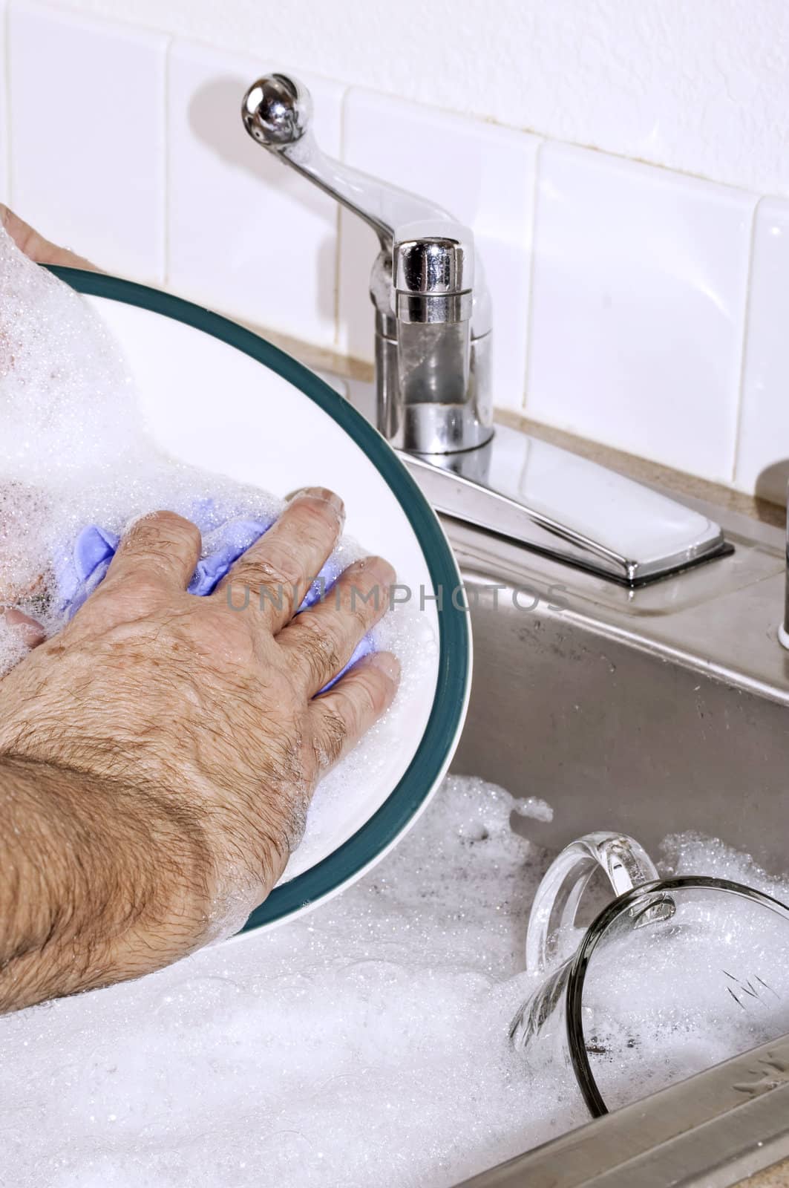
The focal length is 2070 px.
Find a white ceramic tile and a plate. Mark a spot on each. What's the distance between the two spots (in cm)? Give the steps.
White ceramic tile: pixel (638, 309), depth: about 86.0 cm
Plate: pixel (288, 453), depth: about 76.0 cm
Offset in the image plane: about 15.6 cm
Depth offset = 86.0 - 76.0 = 10.0 cm
Distance = sqrt(offset in the image plane^2 + depth offset^2) = sqrt(15.6^2 + 10.0^2) = 18.5 cm
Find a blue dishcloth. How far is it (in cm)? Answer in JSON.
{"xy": [202, 581], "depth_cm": 71.9}
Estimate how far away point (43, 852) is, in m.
0.582
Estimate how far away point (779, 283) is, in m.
0.813
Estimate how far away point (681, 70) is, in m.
0.821
